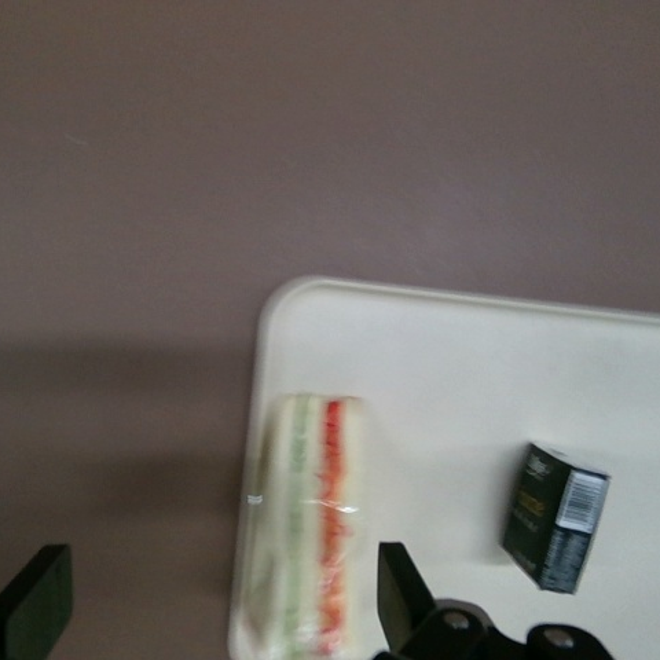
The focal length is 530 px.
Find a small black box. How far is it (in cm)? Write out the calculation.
Location: (560, 494)
Edge pixels: (533, 577), (571, 458)
Apparent span = sqrt((571 - 533)^2 + (577 - 458)^2) = 125 px
Real span: about 7.4 cm
Depth = focal length * real span / apparent span = 530 * 7.4 / 125 = 31.4 cm
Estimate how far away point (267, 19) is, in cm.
32.4
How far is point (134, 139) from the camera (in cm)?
32.5
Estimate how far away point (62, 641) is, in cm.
34.3
